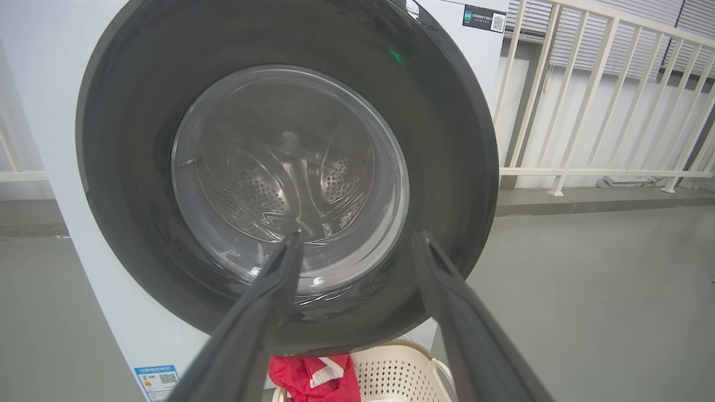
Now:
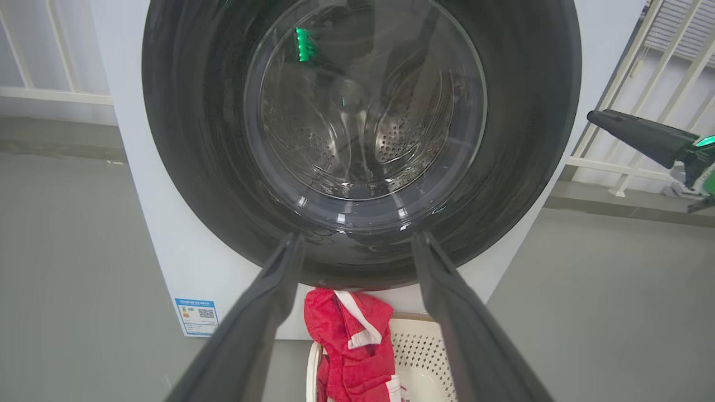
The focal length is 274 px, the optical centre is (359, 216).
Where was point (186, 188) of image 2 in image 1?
[129, 260]
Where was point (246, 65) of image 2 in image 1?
[173, 144]
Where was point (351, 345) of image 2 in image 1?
[313, 383]
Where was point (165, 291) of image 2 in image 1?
[122, 362]
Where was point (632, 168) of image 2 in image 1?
[563, 169]
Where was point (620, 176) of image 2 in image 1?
[555, 178]
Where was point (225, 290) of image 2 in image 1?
[184, 351]
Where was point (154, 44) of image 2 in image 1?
[86, 139]
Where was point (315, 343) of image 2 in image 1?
[278, 388]
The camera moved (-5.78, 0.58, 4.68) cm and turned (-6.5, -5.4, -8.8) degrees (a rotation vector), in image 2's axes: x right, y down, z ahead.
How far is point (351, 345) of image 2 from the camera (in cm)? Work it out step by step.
In image 1: (313, 383)
Lens distortion: small
With the camera's turn undone = (313, 383) rotated by (6.5, 5.4, 8.8) degrees = (320, 335)
Shift in x = 320 - 351 = -31 px
Pixels from centre = 320 - 359 = -39 px
Depth = (focal length × move right - pixels from centre × move ahead) / shift = (274 × (-5.78) - (-39) × 4.68) / (-31) = (-1583.72 - (-182.52)) / (-31) = -1401.2 / (-31) = 45.2 cm
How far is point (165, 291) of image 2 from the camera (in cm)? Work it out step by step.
In image 1: (122, 362)
Lens distortion: too large to triangulate
Estimated depth ≈ 66.0 cm
